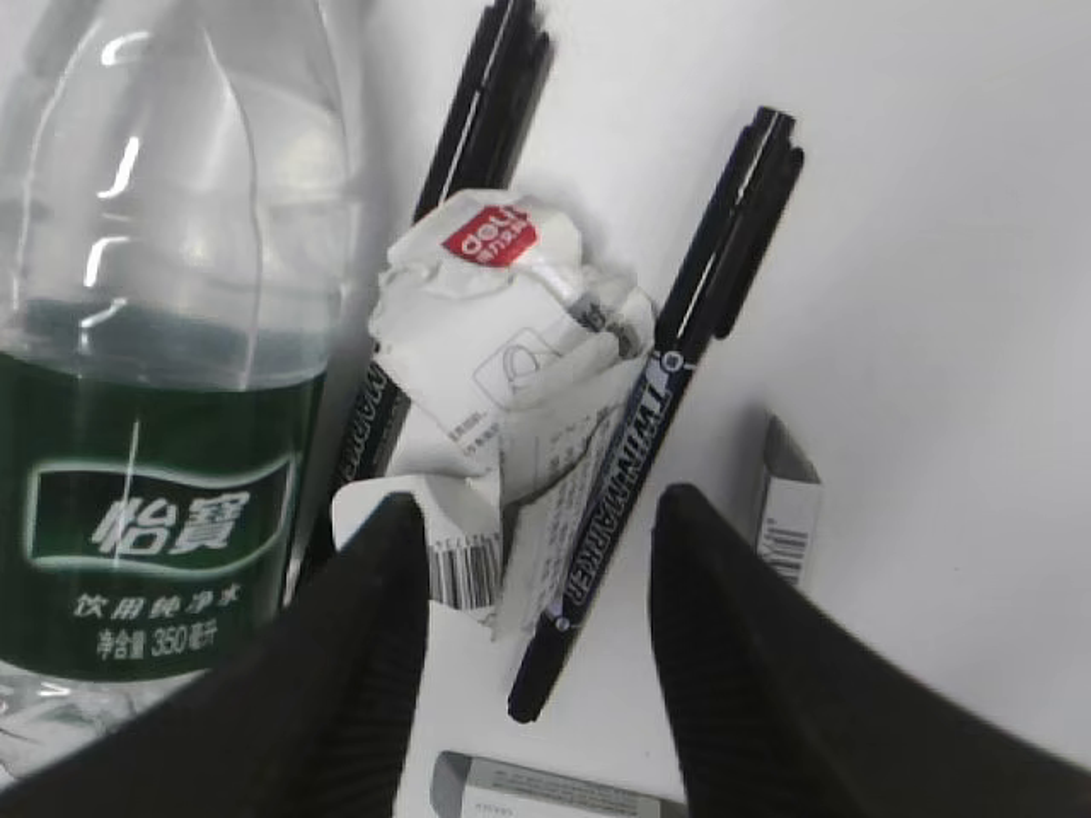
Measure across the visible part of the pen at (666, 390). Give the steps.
Actual size ~ 13.8 cm
Opposite edges: (524, 720), (785, 114)
Size in pixels = sqrt((785 - 524)**2 + (720 - 114)**2) = 660 px
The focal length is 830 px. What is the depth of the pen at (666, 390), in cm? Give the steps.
Distance = focal length * actual size / size in pixels = 830 * 13.8 / 660 = 17.4 cm
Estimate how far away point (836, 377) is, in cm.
16.7
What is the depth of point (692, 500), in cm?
11.3
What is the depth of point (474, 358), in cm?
16.6
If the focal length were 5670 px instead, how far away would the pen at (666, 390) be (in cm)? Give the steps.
Distance = focal length * actual size / size in pixels = 5670 * 13.8 / 660 = 118.6 cm
